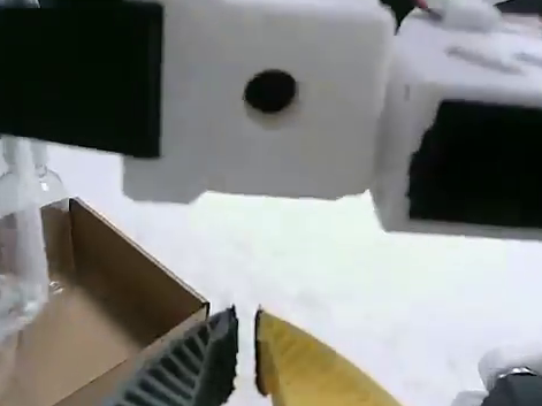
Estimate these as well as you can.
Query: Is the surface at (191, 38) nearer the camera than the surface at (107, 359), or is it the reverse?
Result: surface at (191, 38)
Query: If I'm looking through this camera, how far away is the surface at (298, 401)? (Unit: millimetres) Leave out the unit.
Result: 96
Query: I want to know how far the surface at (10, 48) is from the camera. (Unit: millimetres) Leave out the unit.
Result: 93
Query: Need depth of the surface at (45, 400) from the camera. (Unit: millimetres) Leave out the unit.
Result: 300
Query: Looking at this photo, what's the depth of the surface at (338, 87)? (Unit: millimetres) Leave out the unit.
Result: 95
